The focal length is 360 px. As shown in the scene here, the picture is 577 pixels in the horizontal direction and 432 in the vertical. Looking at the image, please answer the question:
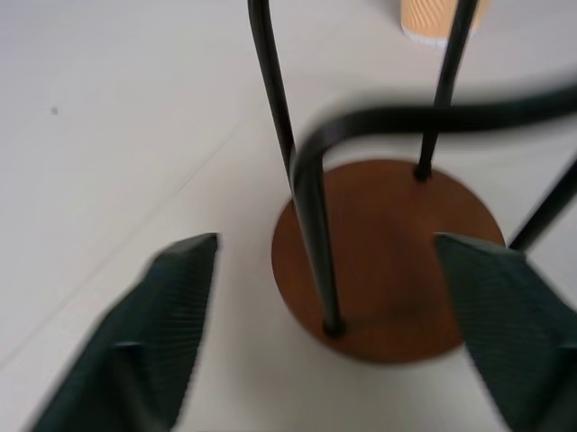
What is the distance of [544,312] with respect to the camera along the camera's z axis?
0.201ft

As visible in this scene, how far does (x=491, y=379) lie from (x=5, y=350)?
229mm

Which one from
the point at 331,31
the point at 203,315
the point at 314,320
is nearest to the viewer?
the point at 203,315

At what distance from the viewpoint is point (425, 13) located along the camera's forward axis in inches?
9.31

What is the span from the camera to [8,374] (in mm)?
181

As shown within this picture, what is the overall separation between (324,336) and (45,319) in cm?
15.8

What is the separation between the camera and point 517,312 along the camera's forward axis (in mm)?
66

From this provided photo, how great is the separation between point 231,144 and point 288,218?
8.5 cm

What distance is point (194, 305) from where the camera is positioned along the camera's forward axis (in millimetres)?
81

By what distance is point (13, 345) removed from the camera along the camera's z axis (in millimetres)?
189

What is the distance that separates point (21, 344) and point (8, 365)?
0.011 metres

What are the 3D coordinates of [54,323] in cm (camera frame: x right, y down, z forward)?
(-12.8, 5.8, 19.1)

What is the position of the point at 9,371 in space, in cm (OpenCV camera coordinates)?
(-14.5, 8.0, 18.2)

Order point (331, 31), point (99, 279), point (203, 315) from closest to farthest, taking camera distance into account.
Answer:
1. point (203, 315)
2. point (99, 279)
3. point (331, 31)

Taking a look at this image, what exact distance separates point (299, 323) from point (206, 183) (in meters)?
0.115

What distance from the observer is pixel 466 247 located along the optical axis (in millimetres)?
86

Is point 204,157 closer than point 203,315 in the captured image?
No

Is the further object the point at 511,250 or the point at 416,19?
the point at 416,19

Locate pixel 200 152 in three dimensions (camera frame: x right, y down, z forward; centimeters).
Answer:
(-6.0, -4.4, 24.1)

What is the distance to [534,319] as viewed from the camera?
0.062m

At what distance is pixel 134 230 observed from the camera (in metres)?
0.215

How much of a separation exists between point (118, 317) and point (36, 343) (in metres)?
0.170

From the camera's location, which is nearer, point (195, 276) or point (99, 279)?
point (195, 276)
